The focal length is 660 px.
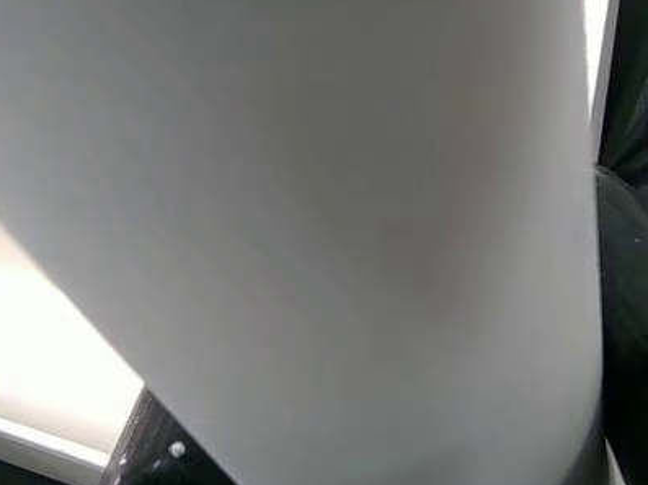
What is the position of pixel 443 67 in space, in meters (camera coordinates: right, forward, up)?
(0.010, 0.055, 0.015)

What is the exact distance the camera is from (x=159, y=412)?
0.072 meters

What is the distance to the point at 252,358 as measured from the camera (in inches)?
2.70

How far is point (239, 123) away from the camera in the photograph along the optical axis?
0.056m

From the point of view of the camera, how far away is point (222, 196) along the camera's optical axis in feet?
0.194

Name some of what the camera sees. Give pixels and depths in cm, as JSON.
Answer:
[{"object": "leg", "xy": [252, 126], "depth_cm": 5.6}]

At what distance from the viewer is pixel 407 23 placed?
2.06 inches

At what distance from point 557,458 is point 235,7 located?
2.01 inches

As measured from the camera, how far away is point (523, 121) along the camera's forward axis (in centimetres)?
6.1

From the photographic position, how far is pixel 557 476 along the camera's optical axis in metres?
0.066

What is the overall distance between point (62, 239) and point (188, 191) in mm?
15

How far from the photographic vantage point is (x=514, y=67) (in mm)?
58

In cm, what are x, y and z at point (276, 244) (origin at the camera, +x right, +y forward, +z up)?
(-0.4, 6.1, 0.0)
